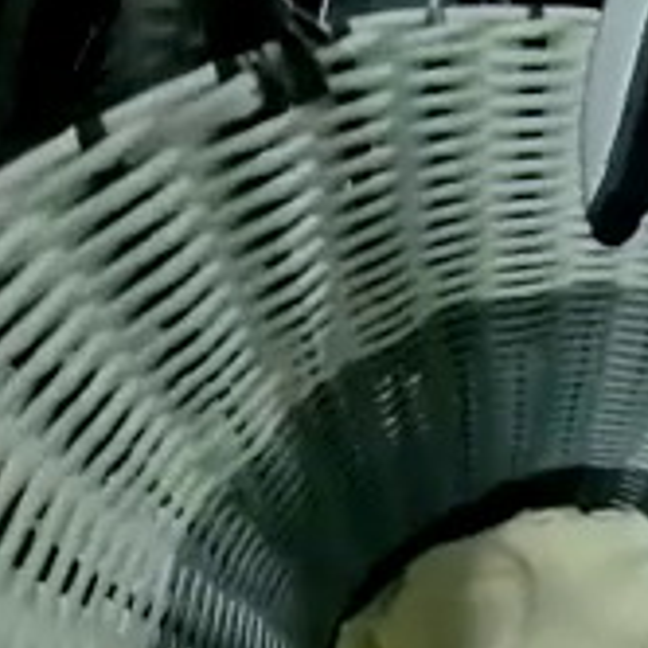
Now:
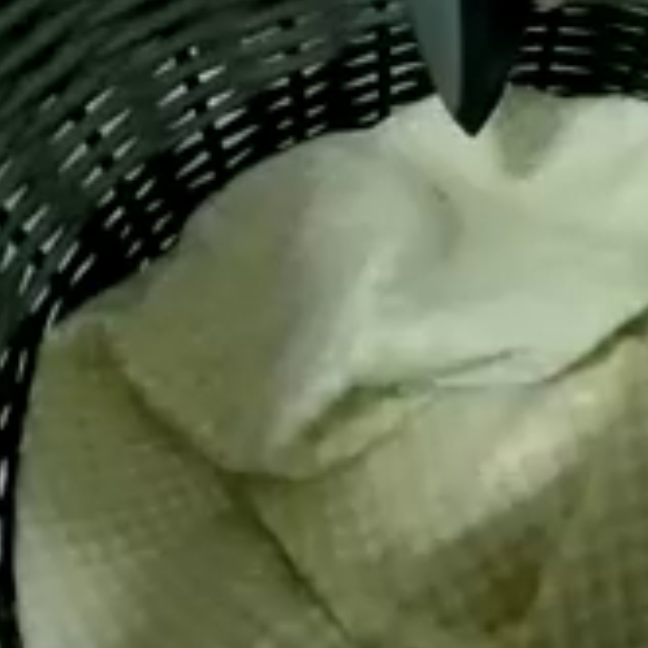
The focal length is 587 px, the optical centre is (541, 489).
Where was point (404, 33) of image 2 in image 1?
[521, 483]
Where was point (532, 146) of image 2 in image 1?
[577, 554]
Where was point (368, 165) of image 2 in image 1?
[500, 558]
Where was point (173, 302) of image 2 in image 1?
[403, 617]
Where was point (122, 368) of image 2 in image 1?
out of view
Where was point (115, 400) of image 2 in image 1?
out of view
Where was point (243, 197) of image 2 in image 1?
[436, 563]
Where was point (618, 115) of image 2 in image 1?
[623, 536]
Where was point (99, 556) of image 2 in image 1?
out of view
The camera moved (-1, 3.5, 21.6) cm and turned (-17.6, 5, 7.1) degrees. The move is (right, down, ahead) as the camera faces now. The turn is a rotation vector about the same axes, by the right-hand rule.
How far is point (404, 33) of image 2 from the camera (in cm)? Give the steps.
Same point in image 1: (521, 483)
Lens distortion: too large to triangulate
Estimated depth ≈ 17.1 cm
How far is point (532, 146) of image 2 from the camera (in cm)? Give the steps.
Same point in image 1: (577, 554)
Lens distortion: too large to triangulate
Estimated depth ≈ 18.1 cm
